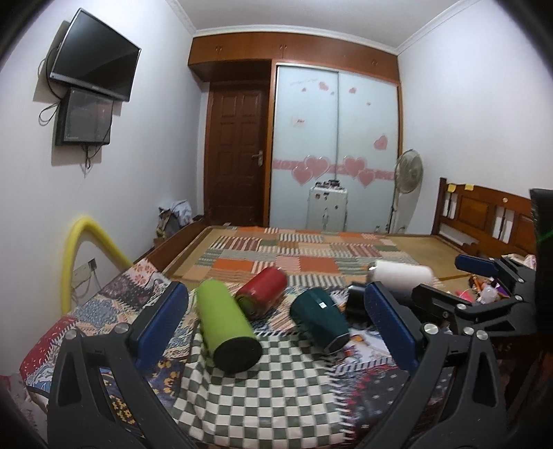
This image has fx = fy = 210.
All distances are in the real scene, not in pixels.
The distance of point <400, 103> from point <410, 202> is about 1.25 metres.
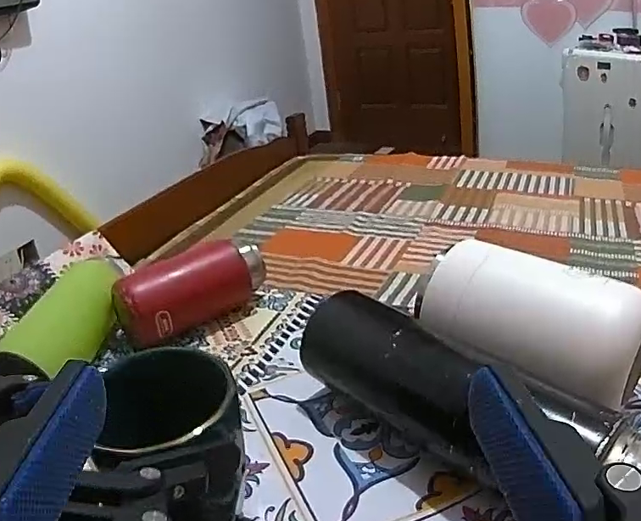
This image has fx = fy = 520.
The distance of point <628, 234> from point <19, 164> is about 1.53 metres.
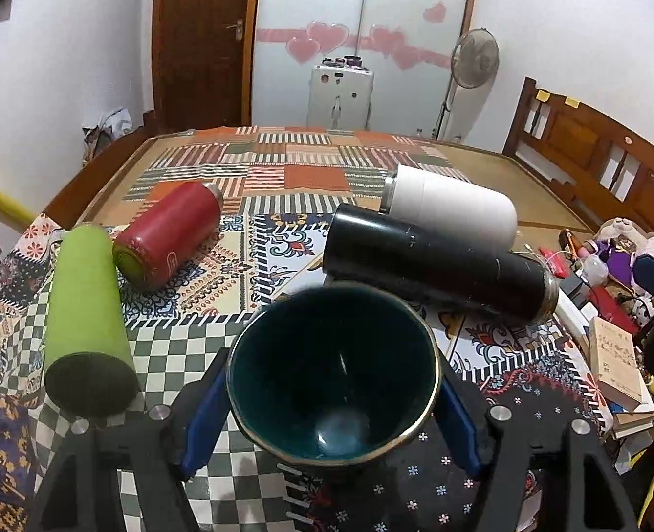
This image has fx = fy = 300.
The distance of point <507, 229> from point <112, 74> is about 2.52 metres.
